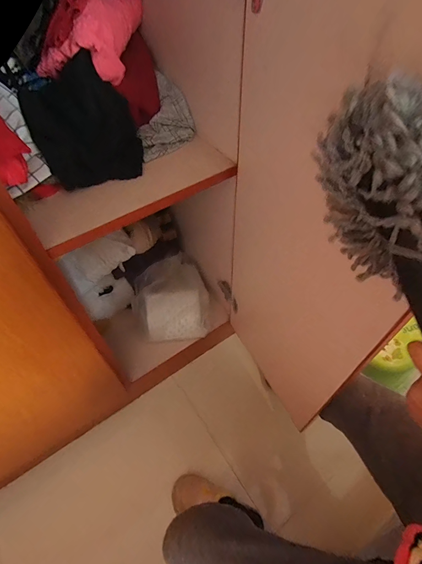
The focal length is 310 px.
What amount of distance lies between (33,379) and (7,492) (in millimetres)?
672

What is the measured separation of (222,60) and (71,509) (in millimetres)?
1517

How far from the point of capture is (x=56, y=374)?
27.92 inches

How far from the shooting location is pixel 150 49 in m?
0.690

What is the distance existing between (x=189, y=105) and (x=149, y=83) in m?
0.097

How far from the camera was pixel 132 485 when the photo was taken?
1.377 meters

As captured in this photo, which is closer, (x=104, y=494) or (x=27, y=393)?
(x=27, y=393)

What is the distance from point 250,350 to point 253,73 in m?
0.759

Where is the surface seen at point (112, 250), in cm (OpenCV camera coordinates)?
(-28.3, -9.1, 88.9)

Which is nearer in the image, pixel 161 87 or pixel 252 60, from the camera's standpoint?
pixel 252 60

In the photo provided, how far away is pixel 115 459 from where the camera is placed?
1.381 meters

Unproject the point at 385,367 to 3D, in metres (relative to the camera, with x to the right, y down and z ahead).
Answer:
(0.480, 0.234, 0.854)

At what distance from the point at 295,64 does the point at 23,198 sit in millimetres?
472

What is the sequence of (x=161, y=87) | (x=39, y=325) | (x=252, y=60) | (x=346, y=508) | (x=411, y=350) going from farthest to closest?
1. (x=346, y=508)
2. (x=161, y=87)
3. (x=39, y=325)
4. (x=252, y=60)
5. (x=411, y=350)

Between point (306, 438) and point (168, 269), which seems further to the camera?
point (306, 438)

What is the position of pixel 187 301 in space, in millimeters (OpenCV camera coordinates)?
(-79, 63, 1022)

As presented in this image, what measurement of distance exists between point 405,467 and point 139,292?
2.644 feet

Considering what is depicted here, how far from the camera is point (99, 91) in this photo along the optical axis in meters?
0.573

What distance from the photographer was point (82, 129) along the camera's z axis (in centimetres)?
57.0

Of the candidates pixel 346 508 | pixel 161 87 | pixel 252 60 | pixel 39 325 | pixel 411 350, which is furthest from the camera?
pixel 346 508

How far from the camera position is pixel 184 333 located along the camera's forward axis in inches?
40.02

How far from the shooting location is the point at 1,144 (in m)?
0.485

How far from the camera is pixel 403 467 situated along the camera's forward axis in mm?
498
